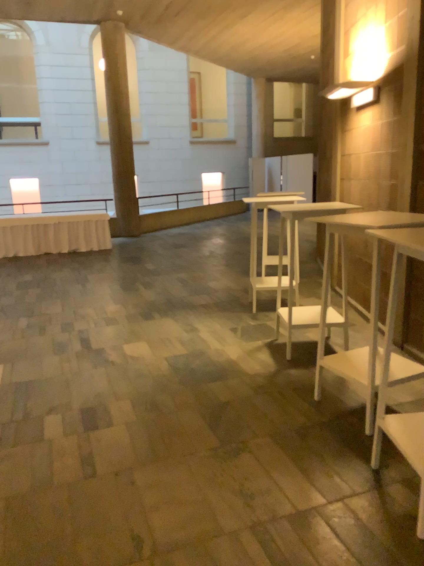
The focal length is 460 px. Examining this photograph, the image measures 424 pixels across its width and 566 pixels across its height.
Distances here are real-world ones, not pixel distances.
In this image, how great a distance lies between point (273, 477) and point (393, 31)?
3.25 m

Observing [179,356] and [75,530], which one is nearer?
[75,530]

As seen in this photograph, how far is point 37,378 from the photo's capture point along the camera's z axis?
3.46 metres

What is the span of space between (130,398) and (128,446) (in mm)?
580

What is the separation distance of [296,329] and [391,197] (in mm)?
1354

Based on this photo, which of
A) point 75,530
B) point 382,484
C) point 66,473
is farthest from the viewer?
point 66,473

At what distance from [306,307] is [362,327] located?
0.48m

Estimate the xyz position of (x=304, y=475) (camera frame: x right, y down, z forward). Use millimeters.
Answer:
(456, 965, 2250)

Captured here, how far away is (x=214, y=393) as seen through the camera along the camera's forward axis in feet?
10.3

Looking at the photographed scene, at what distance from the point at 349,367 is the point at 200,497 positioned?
47.4 inches

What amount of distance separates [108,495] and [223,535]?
0.59 metres

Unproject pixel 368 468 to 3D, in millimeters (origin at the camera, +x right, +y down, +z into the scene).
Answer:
(772, 938, 2262)

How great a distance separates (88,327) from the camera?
4.55 m

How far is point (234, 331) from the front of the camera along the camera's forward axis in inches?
169

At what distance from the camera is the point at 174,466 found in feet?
7.75

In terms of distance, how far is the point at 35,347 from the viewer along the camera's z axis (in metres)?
4.09

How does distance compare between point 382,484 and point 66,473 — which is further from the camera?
point 66,473

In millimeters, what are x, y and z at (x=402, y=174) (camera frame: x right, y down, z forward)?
(1497, -800, 3627)

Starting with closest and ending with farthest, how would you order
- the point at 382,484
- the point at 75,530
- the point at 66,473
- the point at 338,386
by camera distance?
the point at 75,530, the point at 382,484, the point at 66,473, the point at 338,386

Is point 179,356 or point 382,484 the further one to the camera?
point 179,356

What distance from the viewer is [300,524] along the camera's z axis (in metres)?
1.95

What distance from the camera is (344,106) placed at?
4.98 metres

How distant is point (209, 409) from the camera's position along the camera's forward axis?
2928 millimetres
